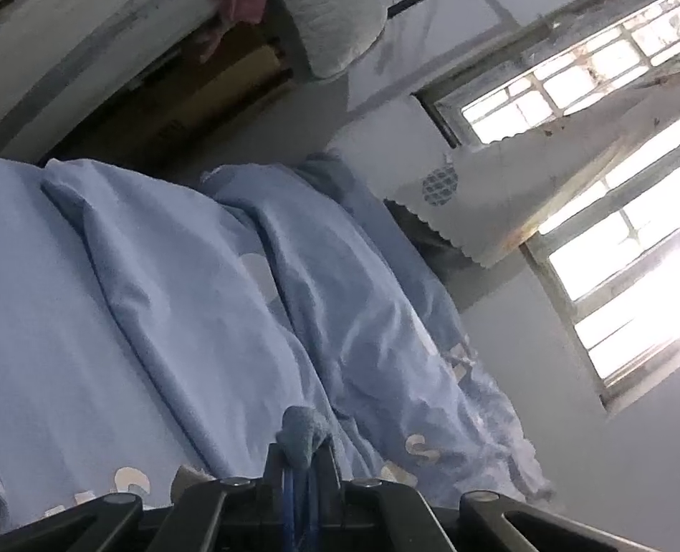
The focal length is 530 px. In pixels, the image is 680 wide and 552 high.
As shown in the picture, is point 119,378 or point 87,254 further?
point 87,254

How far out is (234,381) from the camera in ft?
1.86

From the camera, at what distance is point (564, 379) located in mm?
1211

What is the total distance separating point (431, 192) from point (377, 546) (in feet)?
3.57

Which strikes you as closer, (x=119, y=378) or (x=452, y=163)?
(x=119, y=378)

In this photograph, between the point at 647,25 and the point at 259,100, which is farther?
the point at 647,25

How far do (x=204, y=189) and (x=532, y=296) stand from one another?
792 millimetres

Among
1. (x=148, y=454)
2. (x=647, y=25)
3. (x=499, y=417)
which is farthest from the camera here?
(x=647, y=25)

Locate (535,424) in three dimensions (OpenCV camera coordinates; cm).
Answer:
(48.3, 35.2, 121.3)

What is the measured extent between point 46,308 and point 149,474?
152 mm

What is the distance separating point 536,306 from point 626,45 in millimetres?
932

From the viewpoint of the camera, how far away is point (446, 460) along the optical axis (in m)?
0.78

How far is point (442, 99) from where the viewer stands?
1301 millimetres

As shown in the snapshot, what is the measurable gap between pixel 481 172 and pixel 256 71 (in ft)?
1.71

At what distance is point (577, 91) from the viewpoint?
1.42 m

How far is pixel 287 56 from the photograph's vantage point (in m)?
0.84

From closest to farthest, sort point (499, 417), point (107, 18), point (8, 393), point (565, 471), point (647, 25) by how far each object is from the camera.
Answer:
point (8, 393)
point (107, 18)
point (499, 417)
point (565, 471)
point (647, 25)

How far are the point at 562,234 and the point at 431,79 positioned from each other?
0.51 meters

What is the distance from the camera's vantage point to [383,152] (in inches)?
49.88

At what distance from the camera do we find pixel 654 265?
1.30m

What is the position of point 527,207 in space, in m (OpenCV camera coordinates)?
(0.405, -0.153, 1.106)

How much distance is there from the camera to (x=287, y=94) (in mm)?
1274

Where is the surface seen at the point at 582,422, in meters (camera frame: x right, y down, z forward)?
(0.608, 0.348, 1.200)
